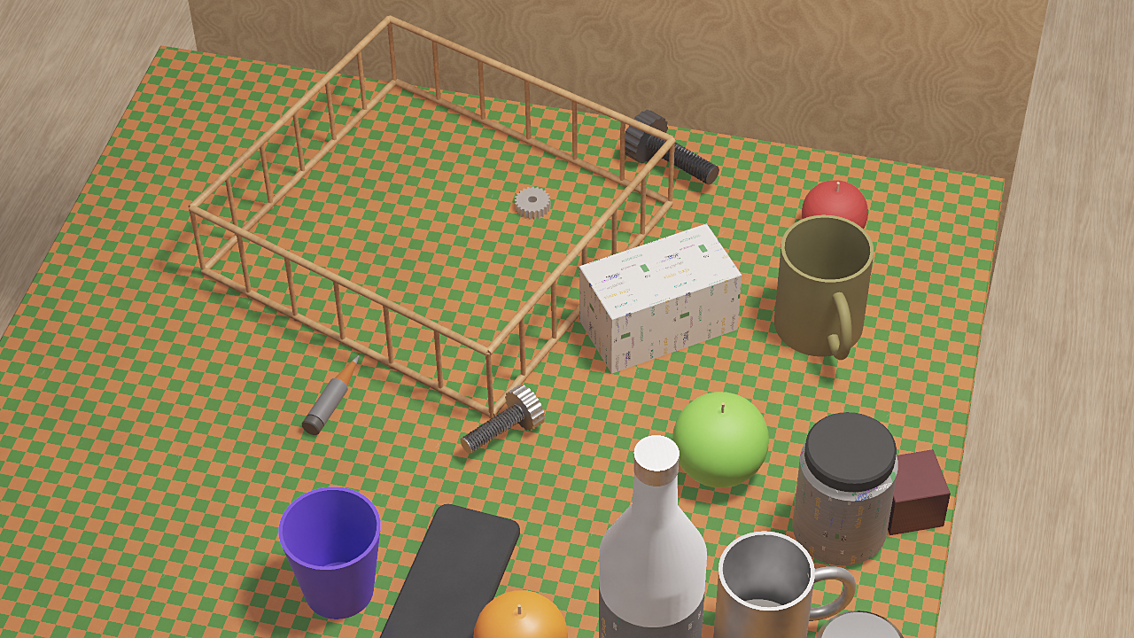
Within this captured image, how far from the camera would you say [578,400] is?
186.8cm

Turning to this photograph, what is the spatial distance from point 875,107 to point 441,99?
427 millimetres

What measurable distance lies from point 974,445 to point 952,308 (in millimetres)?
989

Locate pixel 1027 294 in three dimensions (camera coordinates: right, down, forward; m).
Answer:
(0.647, -0.034, 3.063)

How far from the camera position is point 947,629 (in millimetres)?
2696

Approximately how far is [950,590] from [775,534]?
1134mm

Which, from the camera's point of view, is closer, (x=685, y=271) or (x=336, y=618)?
(x=336, y=618)

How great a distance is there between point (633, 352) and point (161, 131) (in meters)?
0.538

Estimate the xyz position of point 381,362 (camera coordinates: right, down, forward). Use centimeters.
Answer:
(-16.1, 3.8, 189.4)

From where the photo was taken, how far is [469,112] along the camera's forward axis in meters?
2.097

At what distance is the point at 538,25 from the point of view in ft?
7.125

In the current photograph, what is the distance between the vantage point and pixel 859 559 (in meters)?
1.742

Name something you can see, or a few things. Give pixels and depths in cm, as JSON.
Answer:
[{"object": "jar", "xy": [845, 488], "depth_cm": 167.4}, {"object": "bottle", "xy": [652, 556], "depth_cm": 149.5}]

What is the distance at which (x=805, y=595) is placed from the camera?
162.4 cm

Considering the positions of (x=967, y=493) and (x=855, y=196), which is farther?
(x=967, y=493)

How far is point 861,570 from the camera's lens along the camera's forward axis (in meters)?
1.749

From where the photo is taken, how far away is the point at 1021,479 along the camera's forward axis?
9.343ft

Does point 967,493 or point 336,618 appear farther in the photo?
point 967,493
